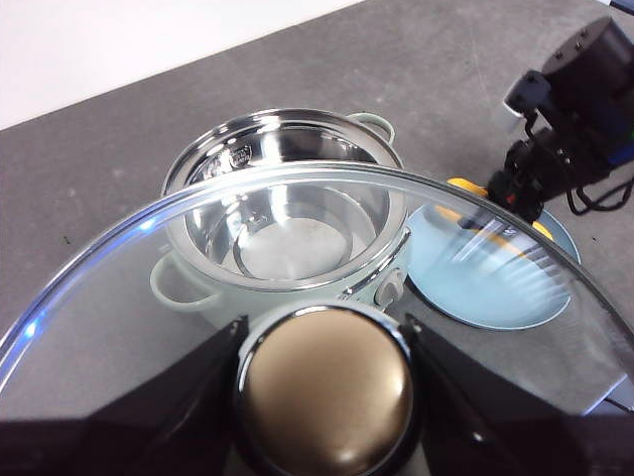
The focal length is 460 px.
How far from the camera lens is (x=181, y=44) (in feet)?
2.62

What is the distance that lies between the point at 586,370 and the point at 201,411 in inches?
18.83

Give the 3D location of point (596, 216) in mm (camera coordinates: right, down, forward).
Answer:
(351, -27, 573)

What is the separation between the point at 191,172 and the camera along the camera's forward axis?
47.1 cm

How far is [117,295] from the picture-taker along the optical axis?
0.53m

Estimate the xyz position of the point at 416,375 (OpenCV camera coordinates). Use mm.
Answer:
(24, 33, 108)

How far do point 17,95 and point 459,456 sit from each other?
82.8cm

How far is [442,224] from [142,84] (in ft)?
1.83

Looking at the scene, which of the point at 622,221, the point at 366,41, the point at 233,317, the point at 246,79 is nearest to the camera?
the point at 233,317

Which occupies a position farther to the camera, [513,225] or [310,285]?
[310,285]

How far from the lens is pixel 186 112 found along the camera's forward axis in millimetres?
729

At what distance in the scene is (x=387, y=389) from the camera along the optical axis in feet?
0.32

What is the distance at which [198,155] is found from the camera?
18.88 inches

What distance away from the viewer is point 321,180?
0.644 ft

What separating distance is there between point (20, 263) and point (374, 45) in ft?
2.14

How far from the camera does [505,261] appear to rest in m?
0.53

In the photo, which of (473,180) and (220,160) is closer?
(220,160)
